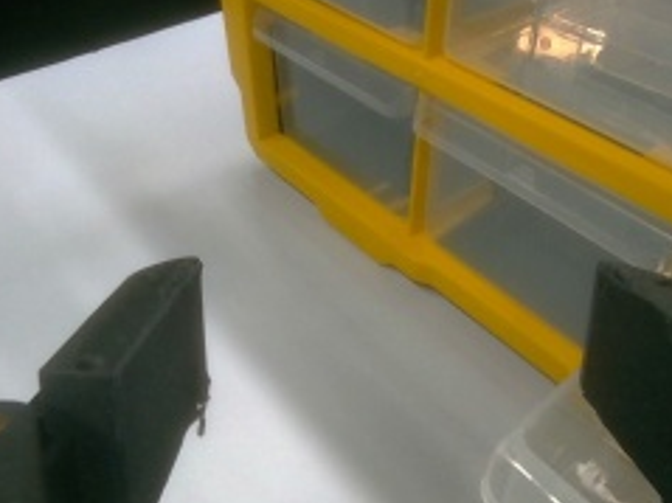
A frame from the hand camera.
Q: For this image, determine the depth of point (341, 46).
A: 27.7 centimeters.
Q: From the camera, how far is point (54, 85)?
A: 46.6 centimeters.
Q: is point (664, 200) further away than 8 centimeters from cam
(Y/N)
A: Y.
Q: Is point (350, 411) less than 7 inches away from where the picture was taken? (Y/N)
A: N.
